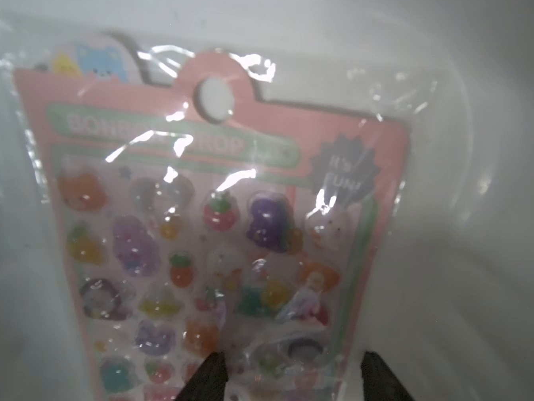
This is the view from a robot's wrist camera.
**Question:** Should you shift left or right to be lined up with the pink sticker sheet near 216,246?
**Answer:** left

**Question:** by how far is the pink sticker sheet near 216,246 above or below the gripper axis in the wrist cam image
No need to be exact.
**Answer:** up by 42 millimeters

**Question:** how far till the fingertips are even with the pink sticker sheet near 216,246
No need to be exact.
**Answer:** 9 millimeters

